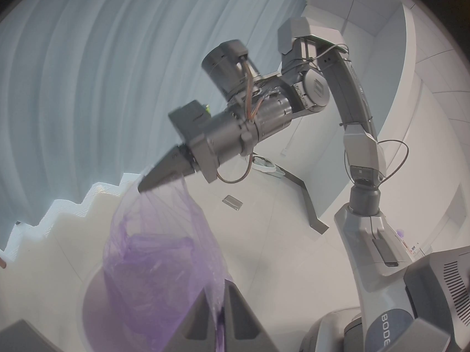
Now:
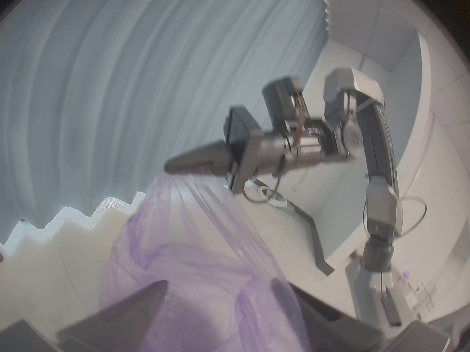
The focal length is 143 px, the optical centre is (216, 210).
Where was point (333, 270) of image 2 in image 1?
[327, 227]
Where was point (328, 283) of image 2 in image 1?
[323, 241]
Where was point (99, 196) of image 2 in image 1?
[86, 182]
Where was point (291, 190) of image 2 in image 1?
[279, 155]
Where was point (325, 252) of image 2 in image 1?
[318, 212]
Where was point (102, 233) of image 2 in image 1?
[95, 218]
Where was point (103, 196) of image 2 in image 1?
[90, 182]
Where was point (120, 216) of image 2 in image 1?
[111, 199]
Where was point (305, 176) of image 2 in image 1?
[292, 140]
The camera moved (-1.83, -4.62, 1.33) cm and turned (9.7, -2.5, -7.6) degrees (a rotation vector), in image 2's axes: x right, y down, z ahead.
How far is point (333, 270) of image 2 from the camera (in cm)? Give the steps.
Same point in image 1: (327, 227)
Lens distortion: too large to triangulate
Depth ≈ 89.1 cm
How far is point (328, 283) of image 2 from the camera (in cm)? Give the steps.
Same point in image 1: (323, 241)
Lens distortion: too large to triangulate
Depth ≈ 83.8 cm
